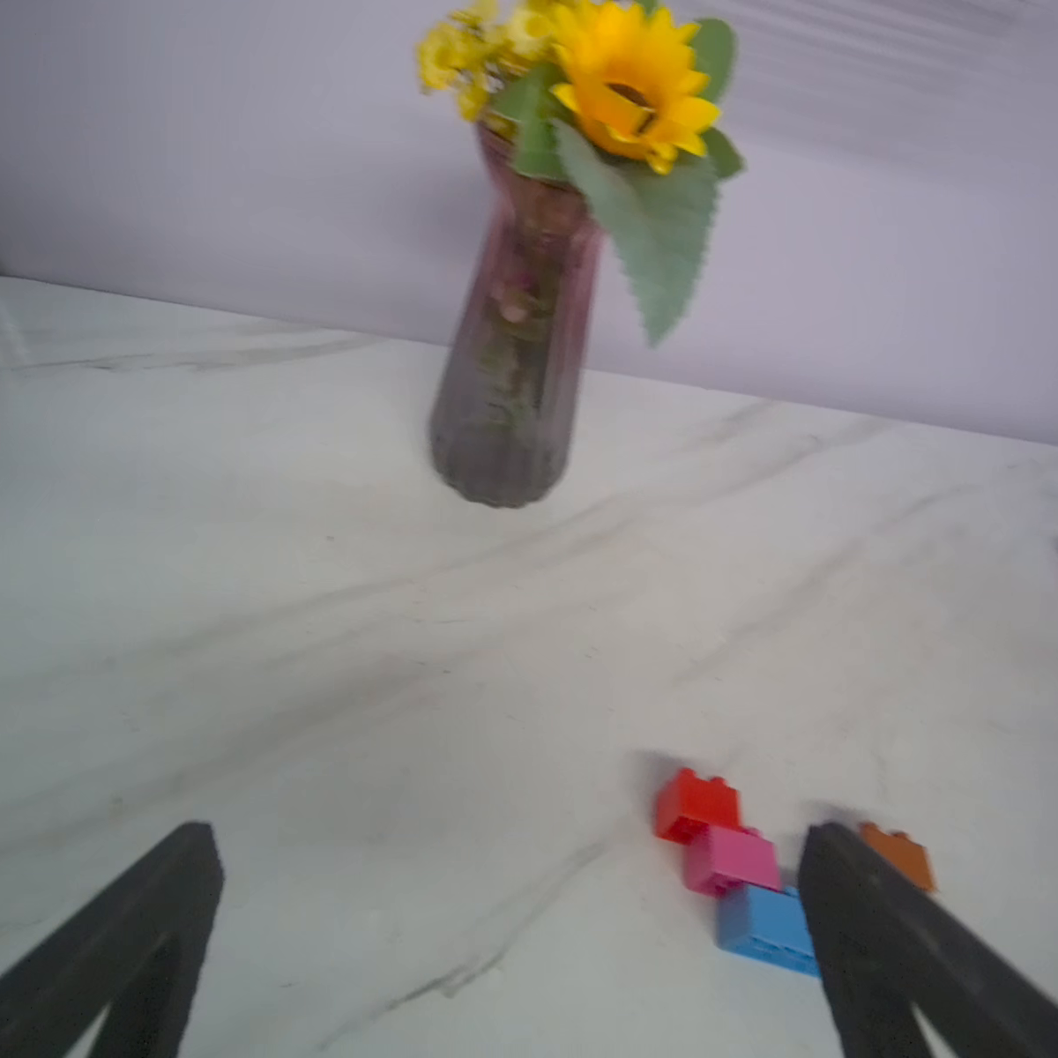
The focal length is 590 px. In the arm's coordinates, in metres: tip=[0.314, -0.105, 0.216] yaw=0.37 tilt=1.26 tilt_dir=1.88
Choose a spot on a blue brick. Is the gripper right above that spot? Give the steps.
Blue brick: pixel (757, 923)
Going straight down, the gripper lands at: (415, 1034)
Error right in the picture ≈ 0.145 m
Error up in the picture ≈ 0.037 m
Picture right, in the arm's axes = (cos(yaw), sin(yaw)) = (cos(0.37), sin(0.37)) = (0.932, 0.362)
Picture up, in the arm's axes = (-sin(yaw), cos(yaw)) = (-0.362, 0.932)
Move = error right · picture right + error up · picture up = 0.145 · (0.932, 0.362) + 0.037 · (-0.362, 0.932) = (0.122, 0.087) m
New position = tip + move = (0.314, -0.105) + (0.122, 0.087) = (0.436, -0.018) m
Length of the move = √(0.122² + 0.087²) = 0.150 m
Lined up (within 0.02 m)? 0.150 ≥ 0.02, so no
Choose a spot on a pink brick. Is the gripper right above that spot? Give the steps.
Pink brick: pixel (728, 857)
Going straight down, the gripper lands at: (415, 1034)
Error right in the picture ≈ 0.137 m
Error up in the picture ≈ 0.062 m
Picture right, in the arm's axes = (cos(yaw), sin(yaw)) = (cos(0.37), sin(0.37)) = (0.932, 0.362)
Picture up, in the arm's axes = (-sin(yaw), cos(yaw)) = (-0.362, 0.932)
Move = error right · picture right + error up · picture up = 0.137 · (0.932, 0.362) + 0.062 · (-0.362, 0.932) = (0.105, 0.107) m
New position = tip + move = (0.314, -0.105) + (0.105, 0.107) = (0.419, 0.002) m
Length of the move = √(0.105² + 0.107²) = 0.150 m
Lined up (within 0.02 m)? 0.150 ≥ 0.02, so no
